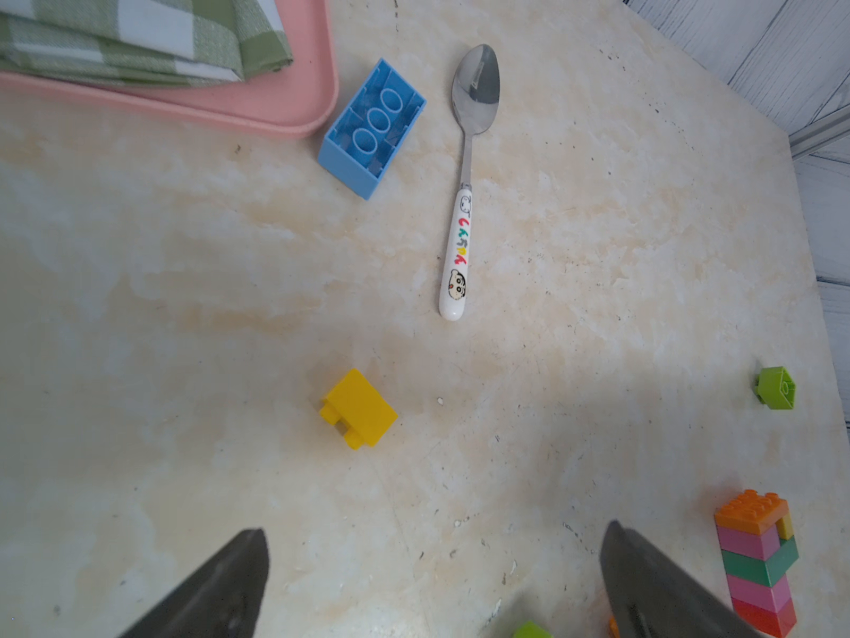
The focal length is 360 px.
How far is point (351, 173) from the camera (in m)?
0.19
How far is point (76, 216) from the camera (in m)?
0.14
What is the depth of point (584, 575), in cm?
23.8
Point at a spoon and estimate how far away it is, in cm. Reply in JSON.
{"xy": [476, 78], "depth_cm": 24.0}
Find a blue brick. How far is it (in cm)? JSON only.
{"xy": [356, 167], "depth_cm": 18.1}
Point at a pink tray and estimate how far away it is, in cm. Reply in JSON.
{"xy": [282, 105], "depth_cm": 18.6}
